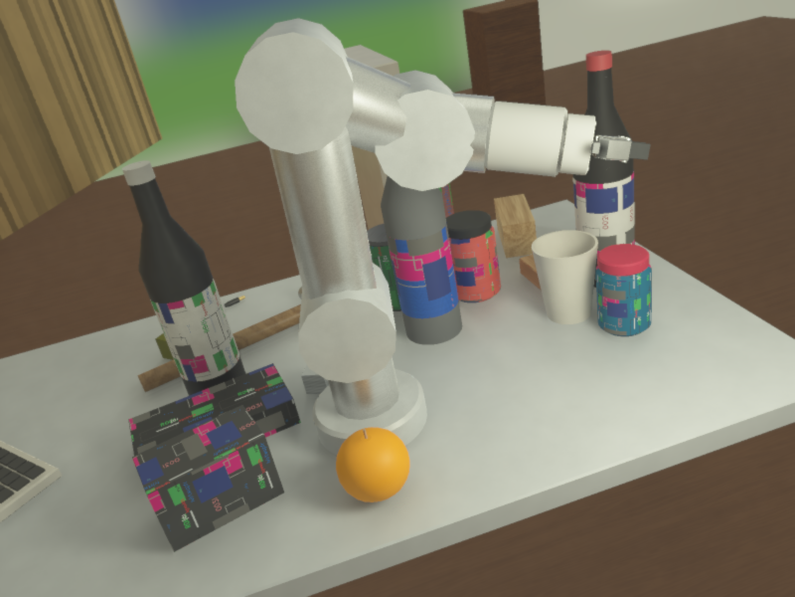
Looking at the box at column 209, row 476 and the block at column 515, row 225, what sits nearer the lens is the box.
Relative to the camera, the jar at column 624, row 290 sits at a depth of 79 cm.
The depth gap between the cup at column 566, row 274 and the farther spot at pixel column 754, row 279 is 148 cm.
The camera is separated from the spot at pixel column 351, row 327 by 65 cm.
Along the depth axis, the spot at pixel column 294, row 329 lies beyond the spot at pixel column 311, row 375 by 16 cm.
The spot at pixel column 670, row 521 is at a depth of 151 cm.
